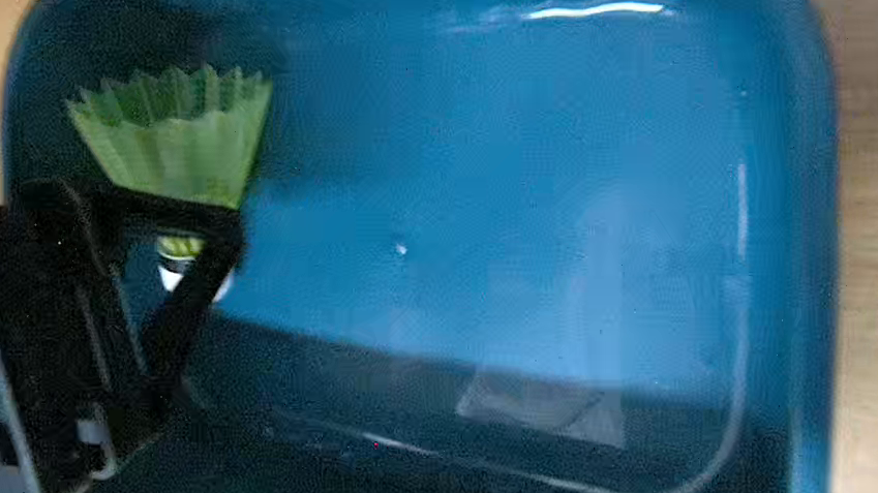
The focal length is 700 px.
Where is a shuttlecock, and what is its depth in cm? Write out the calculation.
Location: (172, 130)
Edge pixels: (67, 111), (259, 142)
Size in the image = sqrt((259 - 67)^2 + (142 - 111)^2) = 194 px
True size: about 6.5 cm
Distance from the camera = focal length * true size / size in the image = 700 * 6.5 / 194 = 23.5 cm
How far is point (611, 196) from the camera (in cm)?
18.7
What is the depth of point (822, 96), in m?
0.110
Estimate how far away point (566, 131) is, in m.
0.193
